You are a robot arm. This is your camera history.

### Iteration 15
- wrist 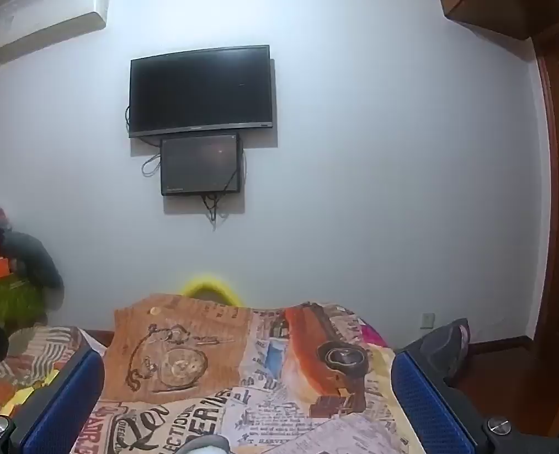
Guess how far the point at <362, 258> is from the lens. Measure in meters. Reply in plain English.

Relative to the camera, the point at <362, 258> sits at a depth of 1.70 metres.

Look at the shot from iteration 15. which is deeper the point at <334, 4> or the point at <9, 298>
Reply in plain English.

Depth comparison of the point at <334, 4> and the point at <9, 298>: the farther is the point at <334, 4>.


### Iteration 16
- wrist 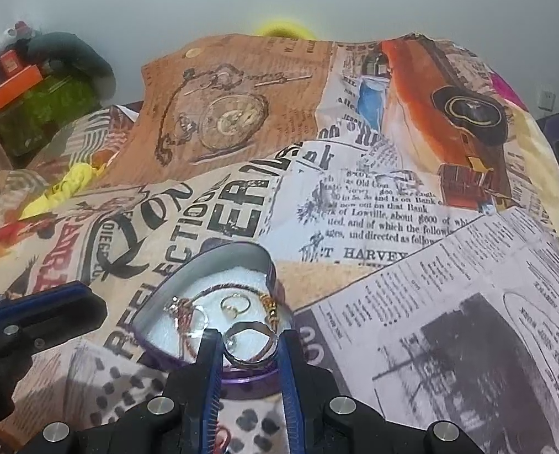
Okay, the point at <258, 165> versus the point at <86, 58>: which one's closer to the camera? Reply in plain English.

Between the point at <86, 58> and the point at <258, 165>, the nearer to the camera turns out to be the point at <258, 165>.

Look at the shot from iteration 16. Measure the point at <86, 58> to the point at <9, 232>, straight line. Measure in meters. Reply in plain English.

From the point at <86, 58> to the point at <9, 232> it is 1.37 metres.


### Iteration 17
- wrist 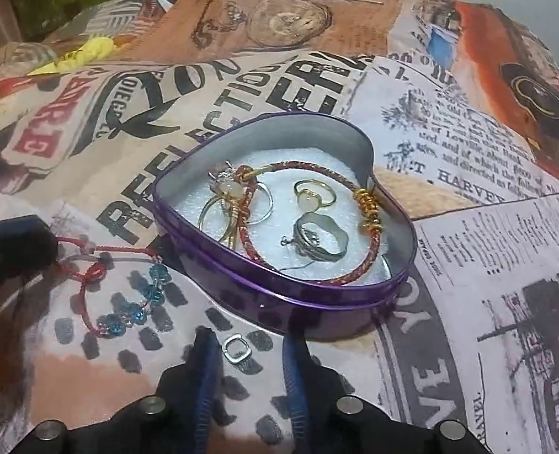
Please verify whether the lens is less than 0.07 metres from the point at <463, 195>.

no


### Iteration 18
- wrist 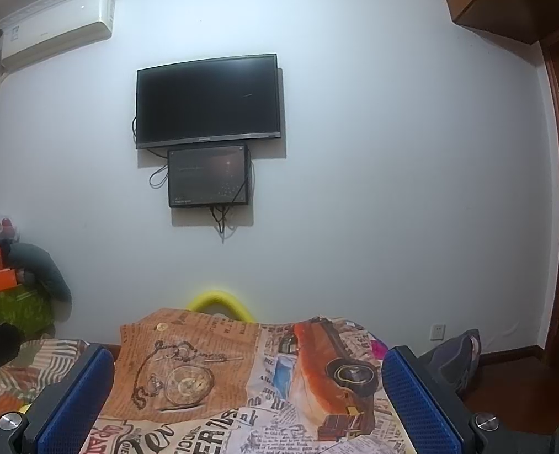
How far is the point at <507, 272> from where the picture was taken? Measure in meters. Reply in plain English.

The distance from the camera to the point at <507, 272> comes out to 1.66 metres.

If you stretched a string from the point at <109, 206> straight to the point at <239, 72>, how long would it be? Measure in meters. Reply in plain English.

The distance from the point at <109, 206> to the point at <239, 72> is 0.96 metres.

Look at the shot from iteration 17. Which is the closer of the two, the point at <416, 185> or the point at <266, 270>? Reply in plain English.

Between the point at <416, 185> and the point at <266, 270>, the lens is nearest to the point at <266, 270>.

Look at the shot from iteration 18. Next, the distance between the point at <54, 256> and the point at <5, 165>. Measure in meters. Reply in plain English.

Measured point to point, the point at <54, 256> and the point at <5, 165> are 0.73 metres apart.

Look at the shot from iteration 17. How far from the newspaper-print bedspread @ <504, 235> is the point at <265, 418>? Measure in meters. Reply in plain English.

Measured in 3D, the distance from the point at <265, 418> to the newspaper-print bedspread @ <504, 235> is 0.16 metres.

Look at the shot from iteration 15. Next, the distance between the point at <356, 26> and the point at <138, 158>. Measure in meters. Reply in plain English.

The straight-line distance between the point at <356, 26> and the point at <138, 158> is 1.37 metres.

